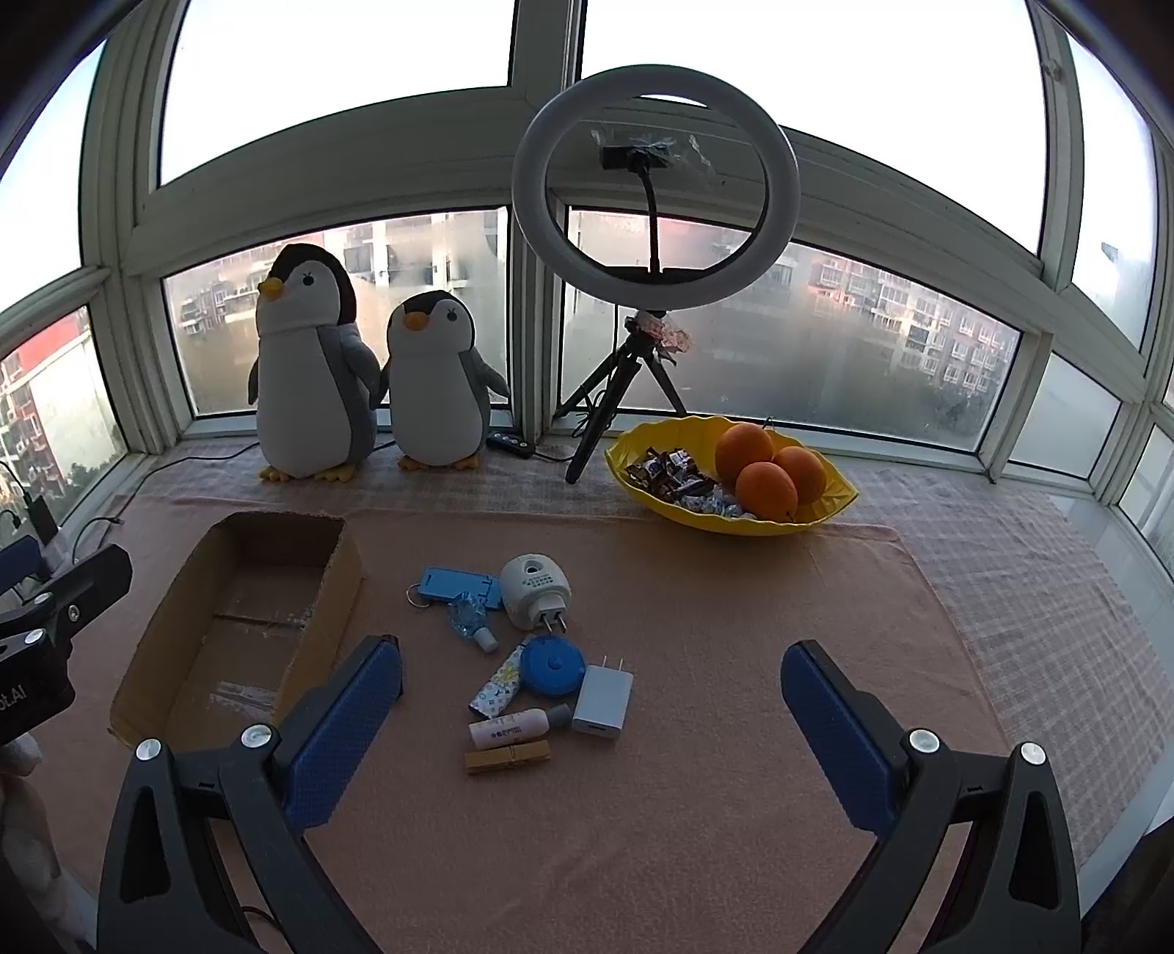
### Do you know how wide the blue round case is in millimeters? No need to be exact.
48

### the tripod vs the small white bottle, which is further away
tripod

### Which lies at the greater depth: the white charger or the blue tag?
blue tag

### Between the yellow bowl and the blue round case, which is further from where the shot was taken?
yellow bowl

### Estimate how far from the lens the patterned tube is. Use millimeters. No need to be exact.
307

